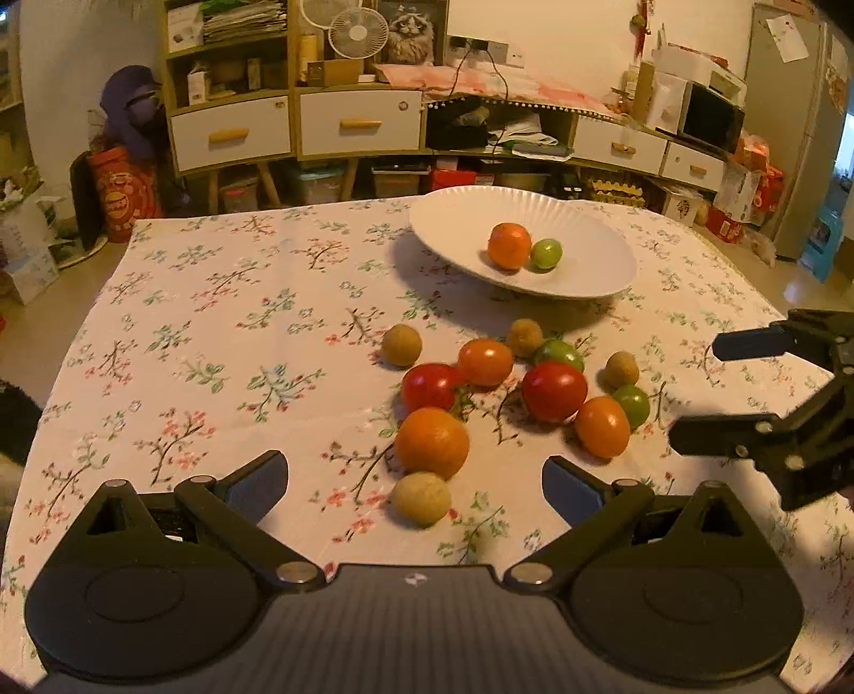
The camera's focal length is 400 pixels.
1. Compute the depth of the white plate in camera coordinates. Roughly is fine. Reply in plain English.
Approximately 363 mm.
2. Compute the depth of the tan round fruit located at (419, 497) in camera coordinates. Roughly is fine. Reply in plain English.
Approximately 175 mm.
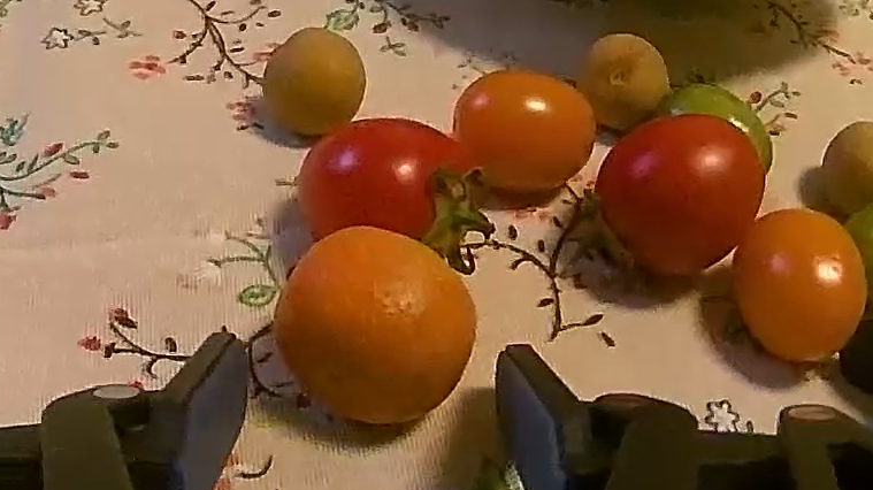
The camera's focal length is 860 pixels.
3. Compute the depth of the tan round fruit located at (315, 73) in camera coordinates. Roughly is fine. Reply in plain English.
Approximately 209 mm.
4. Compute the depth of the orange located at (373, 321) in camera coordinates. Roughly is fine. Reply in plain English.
Approximately 144 mm.
